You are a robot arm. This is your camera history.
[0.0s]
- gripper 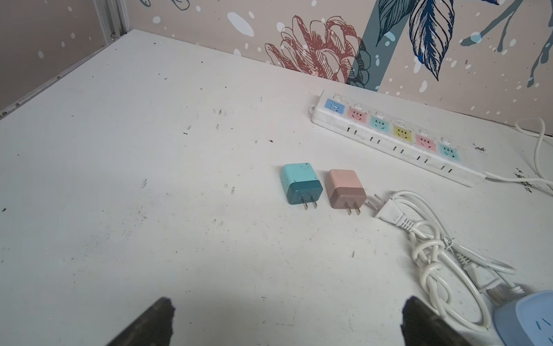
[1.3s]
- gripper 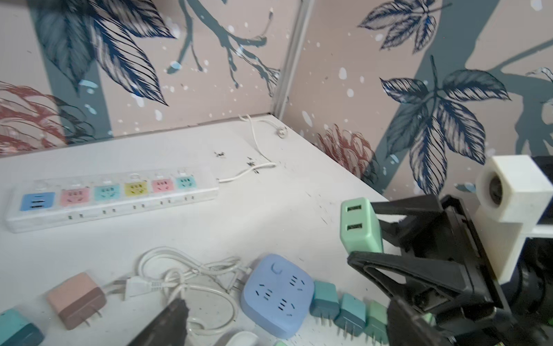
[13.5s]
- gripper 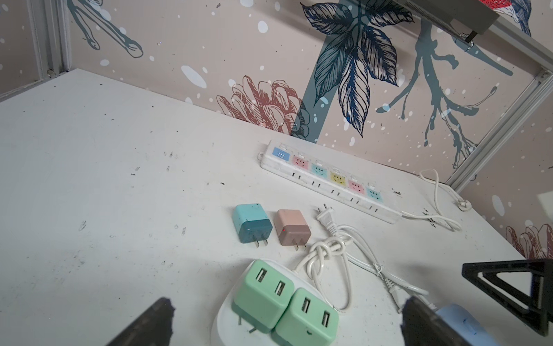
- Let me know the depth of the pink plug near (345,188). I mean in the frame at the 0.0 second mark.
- 11.4 inches
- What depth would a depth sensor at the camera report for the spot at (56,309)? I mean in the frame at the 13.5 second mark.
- 7.6 inches
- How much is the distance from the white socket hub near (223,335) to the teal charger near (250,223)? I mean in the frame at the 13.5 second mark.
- 5.0 inches
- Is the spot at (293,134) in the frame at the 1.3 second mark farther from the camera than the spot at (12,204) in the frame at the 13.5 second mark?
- yes
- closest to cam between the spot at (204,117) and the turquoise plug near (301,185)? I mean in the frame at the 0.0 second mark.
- the turquoise plug near (301,185)
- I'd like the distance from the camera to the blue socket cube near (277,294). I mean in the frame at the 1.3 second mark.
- 13.7 inches
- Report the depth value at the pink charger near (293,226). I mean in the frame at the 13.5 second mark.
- 12.7 inches
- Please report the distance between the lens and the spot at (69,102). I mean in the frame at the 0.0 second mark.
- 13.1 inches
